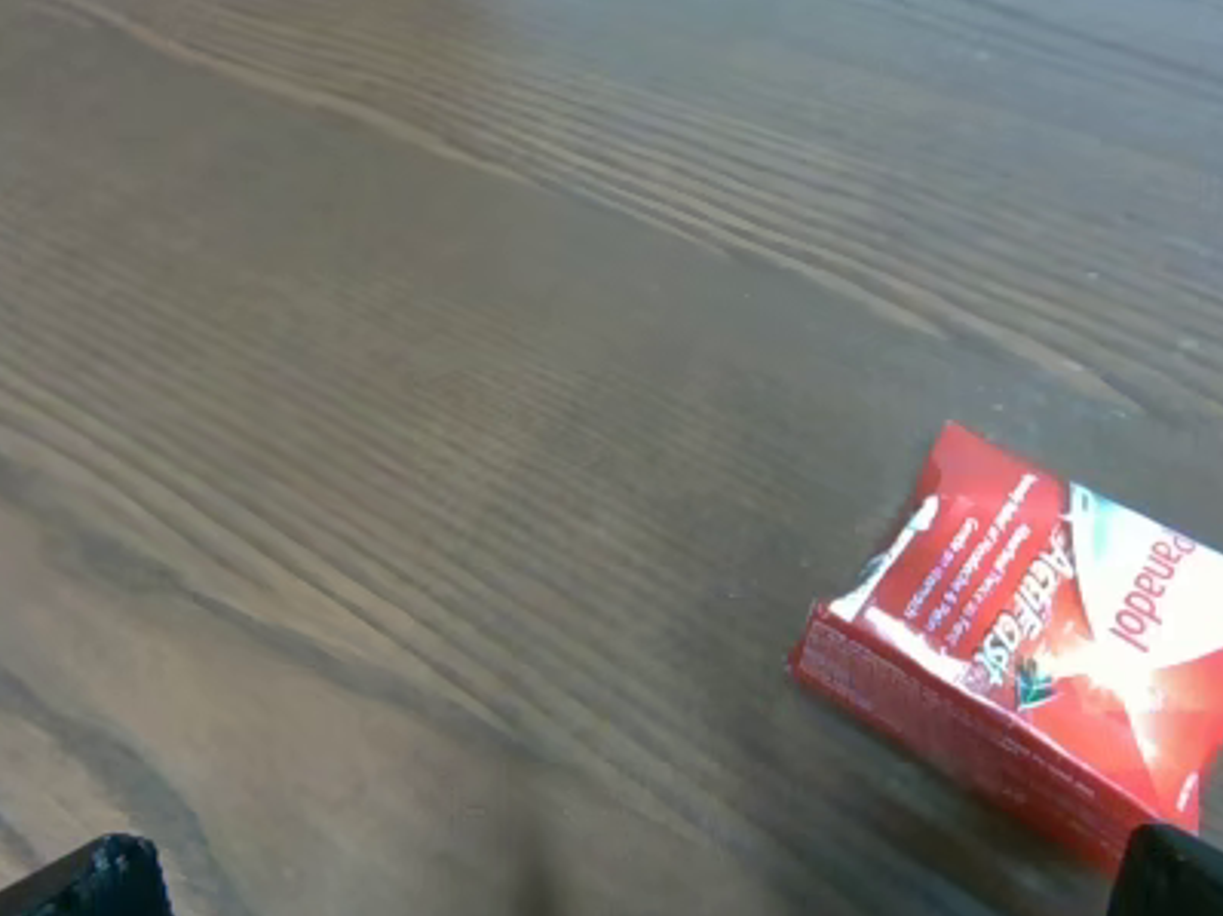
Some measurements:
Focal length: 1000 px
- gripper aperture needed for the red box at x=1049, y=635? Tell me briefly.
- It measures about 75mm.
- Estimate the distance from the camera to the red box at x=1049, y=635. Tell me briefly.
- That's 203mm.
